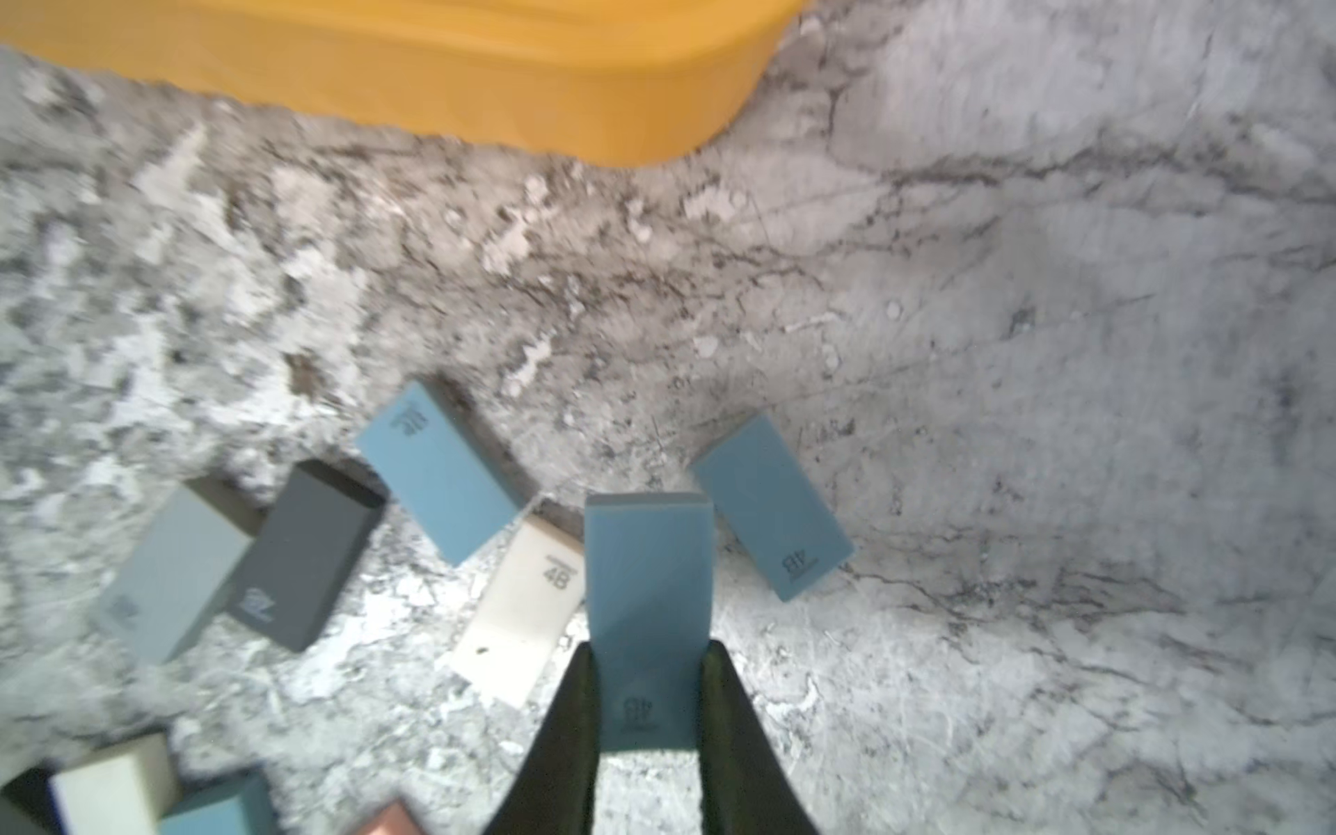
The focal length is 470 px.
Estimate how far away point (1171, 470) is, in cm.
13.8
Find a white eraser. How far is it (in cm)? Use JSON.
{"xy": [536, 589], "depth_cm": 13.1}
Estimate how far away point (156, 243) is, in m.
0.139
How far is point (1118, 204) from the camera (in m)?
0.137
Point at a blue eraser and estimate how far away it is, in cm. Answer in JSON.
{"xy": [651, 641], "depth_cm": 8.5}
